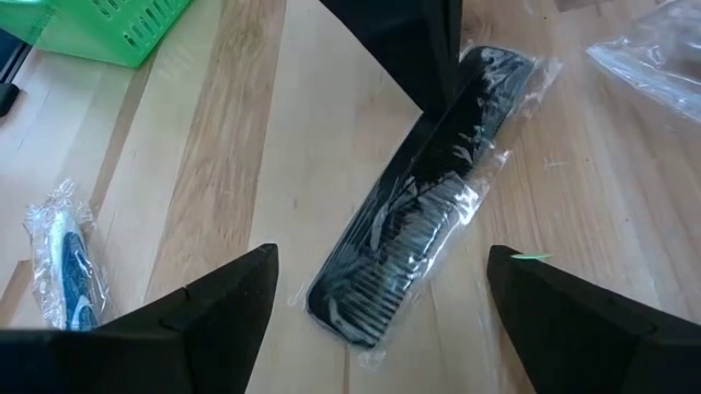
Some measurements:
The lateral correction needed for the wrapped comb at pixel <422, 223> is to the right.
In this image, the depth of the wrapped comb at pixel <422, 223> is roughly twelve centimetres.
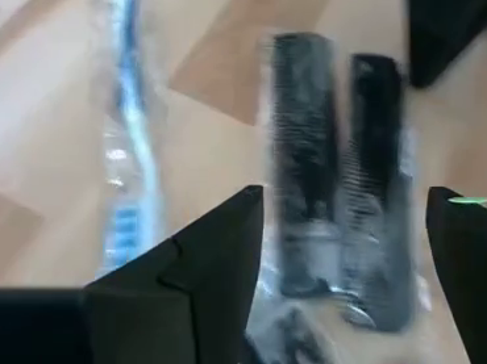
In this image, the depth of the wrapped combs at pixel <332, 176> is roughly nineteen centimetres.
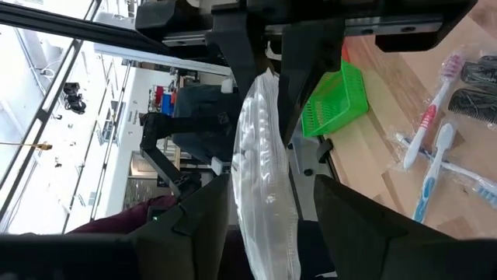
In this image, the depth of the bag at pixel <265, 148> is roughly twelve centimetres.
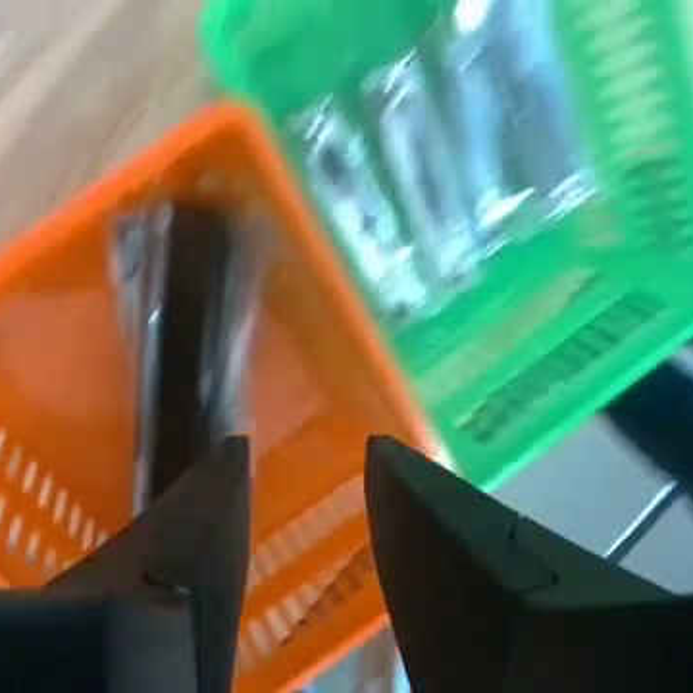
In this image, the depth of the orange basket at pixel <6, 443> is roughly nineteen centimetres.
